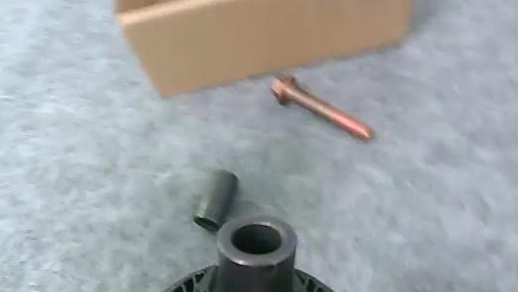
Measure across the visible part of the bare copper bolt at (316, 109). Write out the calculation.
Actual size ~ 7.2 cm
Edges: (273, 81), (361, 139)
Size in the image = sqrt((361 - 273)**2 + (139 - 81)**2) = 105 px
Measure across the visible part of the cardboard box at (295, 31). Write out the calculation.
Actual size ~ 18.8 cm
Edges: (125, 31), (405, 31)
Size in the image = 405 - 125 = 280 px
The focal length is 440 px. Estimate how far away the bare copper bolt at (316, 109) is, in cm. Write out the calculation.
Distance = focal length * actual size / size in the image = 440 * 7.2 / 105 = 30.2 cm
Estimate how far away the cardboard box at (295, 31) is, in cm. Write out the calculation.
Distance = focal length * actual size / size in the image = 440 * 18.8 / 280 = 29.5 cm
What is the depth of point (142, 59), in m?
0.30
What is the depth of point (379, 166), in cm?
27.7
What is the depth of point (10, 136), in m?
0.34
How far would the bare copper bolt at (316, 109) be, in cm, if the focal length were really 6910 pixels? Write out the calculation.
Distance = focal length * actual size / size in the image = 6910 * 7.2 / 105 = 473.8 cm
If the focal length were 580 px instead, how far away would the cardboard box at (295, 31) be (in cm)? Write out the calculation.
Distance = focal length * actual size / size in the image = 580 * 18.8 / 280 = 38.9 cm
